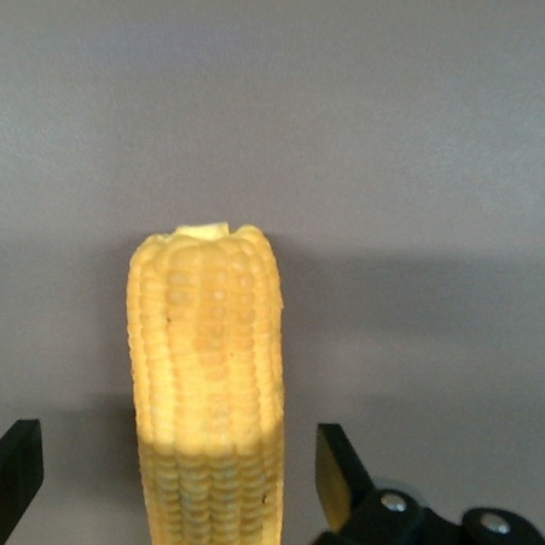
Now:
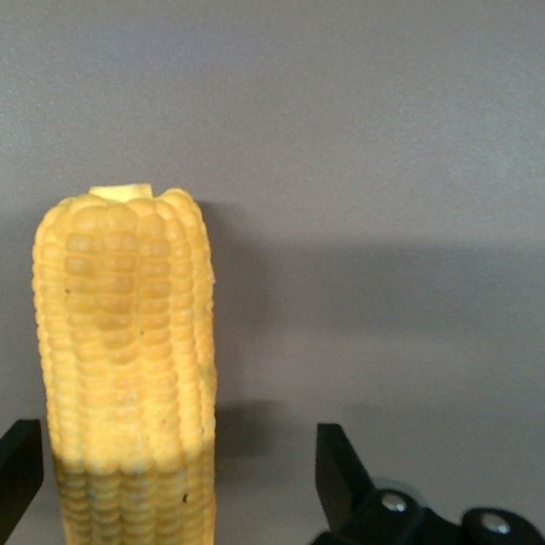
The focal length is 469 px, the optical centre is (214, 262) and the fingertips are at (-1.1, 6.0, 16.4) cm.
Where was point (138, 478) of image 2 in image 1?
[226, 481]
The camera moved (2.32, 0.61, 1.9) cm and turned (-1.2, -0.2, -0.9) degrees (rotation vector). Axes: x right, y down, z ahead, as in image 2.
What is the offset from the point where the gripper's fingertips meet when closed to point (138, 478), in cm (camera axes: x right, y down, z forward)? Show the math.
Same point in image 1: (226, 481)
Lens distortion: small
Without the rotation = (226, 481) rotated by (1.2, 0.2, 0.9) degrees = (224, 469)
Shift in x = 224 - 138 = 86 px
Pixels from centre = 224 - 214 = 10 px
Depth = (focal length * move right - pixels from centre * move ahead) / shift = (469 * 2.32 - 10 * 1.9) / 86 = (1088.08 - 19) / 86 = 1069.08 / 86 = 12.4 cm
Right of the camera = (x - centre x) * depth / focal length = (138 - 214) * 12.4 / 469 = -2.0 cm
Down from the camera = (y - centre y) * depth / focal length = (478 - 262) * 12.4 / 469 = 5.7 cm
Offset = (right, down, depth) - fingertips = (-2.0, 5.7, 12.4) - (-1.1, 6.0, 16.4) = (-0.9, -0.3, -4.0) cm
Between the fingers? maybe
